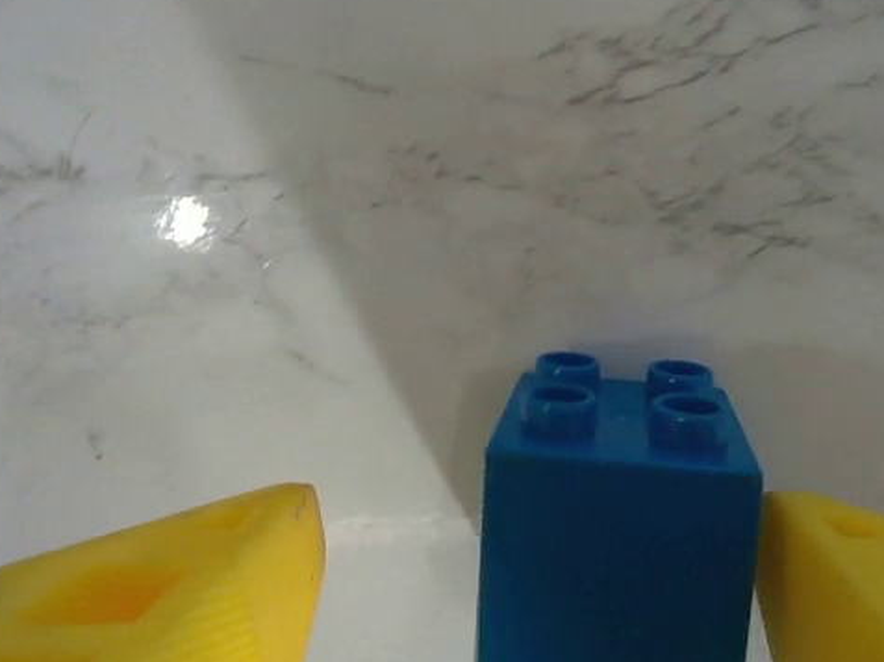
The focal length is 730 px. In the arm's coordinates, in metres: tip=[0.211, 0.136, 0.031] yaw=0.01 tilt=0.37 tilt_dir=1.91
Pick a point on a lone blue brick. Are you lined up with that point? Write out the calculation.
Lone blue brick: at (619, 536)
Spot straight below the gripper: (540, 526)
Error right in the image: about 0.010 m
Error up in the image: about 0.003 m
Image right, in the arm's axes = (cos(yaw), sin(yaw)) = (cos(0.01), sin(0.01)) = (1.000, 0.010)
Image up, in the arm's axes = (-sin(yaw), cos(yaw)) = (-0.010, 1.000)
Move = error right * image right + error up * image up = 0.010 * (1.000, 0.010) + 0.003 * (-0.010, 1.000) = (0.010, 0.003) m
Target = tip + move = (0.211, 0.136) + (0.010, 0.003) = (0.221, 0.139) m
Length of the move = sqrt(0.010^2 + 0.003^2) = 0.010 m
Lined up (within 0.02 m)? 0.010 < 0.02, so yes
